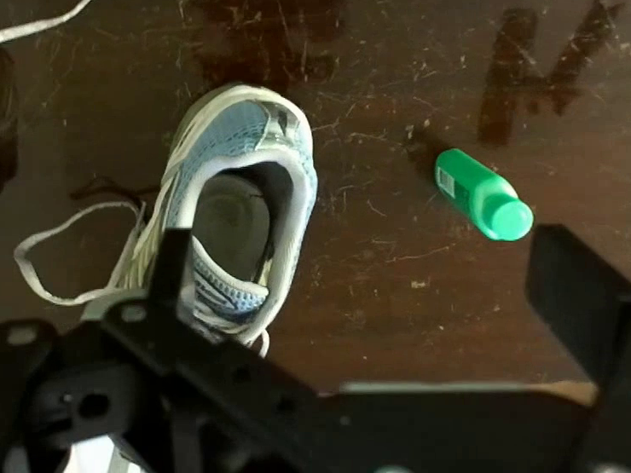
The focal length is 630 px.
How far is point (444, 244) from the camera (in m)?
0.44
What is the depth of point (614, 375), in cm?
9.1
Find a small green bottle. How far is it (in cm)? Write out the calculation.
Pixel: (478, 192)
Opposite edges: (463, 213), (501, 176)
Size in pixels = √((501 − 463)² + (213 − 176)²) = 53 px
True size ≈ 3.1 cm
Depth = focal length × true size ÷ size in pixels = 630 × 3.1 ÷ 53 = 36.8 cm
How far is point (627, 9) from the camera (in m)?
0.40
